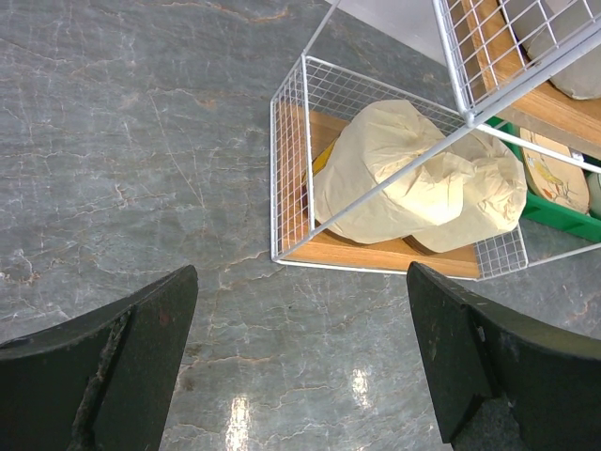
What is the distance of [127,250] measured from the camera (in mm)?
307

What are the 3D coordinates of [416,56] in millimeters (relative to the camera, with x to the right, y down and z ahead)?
(191, -293, 629)

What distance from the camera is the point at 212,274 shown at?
1.098 feet

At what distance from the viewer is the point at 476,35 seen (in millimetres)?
186

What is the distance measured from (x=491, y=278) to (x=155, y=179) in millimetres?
458

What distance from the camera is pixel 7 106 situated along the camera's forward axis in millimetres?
301

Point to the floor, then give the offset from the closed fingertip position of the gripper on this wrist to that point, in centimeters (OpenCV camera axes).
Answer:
[300,272], offset (-0.3, 2.9, 22.9)

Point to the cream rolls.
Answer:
(383,176)

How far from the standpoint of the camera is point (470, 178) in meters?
0.325

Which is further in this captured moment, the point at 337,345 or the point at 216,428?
the point at 337,345

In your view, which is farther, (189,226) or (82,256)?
(189,226)

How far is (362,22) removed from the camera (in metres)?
0.588

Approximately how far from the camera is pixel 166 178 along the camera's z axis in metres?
0.345

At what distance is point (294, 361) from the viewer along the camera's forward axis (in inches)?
13.50

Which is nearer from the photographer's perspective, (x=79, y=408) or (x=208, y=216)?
(x=79, y=408)

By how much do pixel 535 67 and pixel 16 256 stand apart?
344mm

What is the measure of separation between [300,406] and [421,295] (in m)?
0.252

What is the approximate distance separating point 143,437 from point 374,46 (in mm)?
607

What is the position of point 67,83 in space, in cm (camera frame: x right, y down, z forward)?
(-21.8, -13.1, 33.1)
